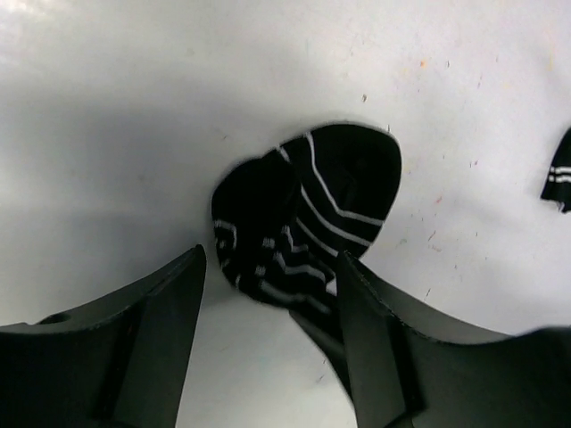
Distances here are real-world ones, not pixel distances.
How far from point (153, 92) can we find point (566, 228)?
45.8 cm

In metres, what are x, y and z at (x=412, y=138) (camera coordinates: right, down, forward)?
(0.075, -0.045, 0.202)

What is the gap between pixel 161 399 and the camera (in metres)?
0.10

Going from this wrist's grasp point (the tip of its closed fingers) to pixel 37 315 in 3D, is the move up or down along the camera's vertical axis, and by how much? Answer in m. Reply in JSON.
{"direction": "down", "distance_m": 0.019}

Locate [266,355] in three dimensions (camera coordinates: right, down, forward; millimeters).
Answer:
(-10, 79, 199)

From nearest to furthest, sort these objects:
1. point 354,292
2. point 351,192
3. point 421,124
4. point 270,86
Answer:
1. point 354,292
2. point 270,86
3. point 351,192
4. point 421,124

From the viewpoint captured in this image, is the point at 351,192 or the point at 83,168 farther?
the point at 351,192

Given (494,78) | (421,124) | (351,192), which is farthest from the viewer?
(494,78)

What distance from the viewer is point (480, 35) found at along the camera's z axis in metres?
0.20

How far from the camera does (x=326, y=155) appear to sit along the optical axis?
16.5cm

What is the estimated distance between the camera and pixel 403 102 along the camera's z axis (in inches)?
7.44

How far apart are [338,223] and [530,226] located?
26.6cm

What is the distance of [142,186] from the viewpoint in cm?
13.1

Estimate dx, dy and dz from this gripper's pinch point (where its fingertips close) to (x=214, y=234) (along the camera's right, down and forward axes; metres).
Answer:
(-0.025, -0.009, 0.006)

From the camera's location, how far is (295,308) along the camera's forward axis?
172mm

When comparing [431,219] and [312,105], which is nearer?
[312,105]

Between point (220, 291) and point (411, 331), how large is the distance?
11.4 cm

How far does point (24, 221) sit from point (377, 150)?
152 mm

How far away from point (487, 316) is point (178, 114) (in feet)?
1.19

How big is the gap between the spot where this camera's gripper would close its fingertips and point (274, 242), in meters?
0.009

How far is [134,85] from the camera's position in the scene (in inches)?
4.67

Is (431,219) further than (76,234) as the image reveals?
Yes

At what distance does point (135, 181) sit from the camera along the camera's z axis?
12.9cm

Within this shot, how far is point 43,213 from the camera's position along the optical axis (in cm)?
11.7

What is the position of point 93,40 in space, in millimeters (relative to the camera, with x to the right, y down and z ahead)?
(-60, -55, 108)

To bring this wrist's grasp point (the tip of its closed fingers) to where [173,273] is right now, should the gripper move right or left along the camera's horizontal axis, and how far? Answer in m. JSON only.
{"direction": "left", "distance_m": 0.030}

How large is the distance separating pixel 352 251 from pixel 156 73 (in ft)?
0.41
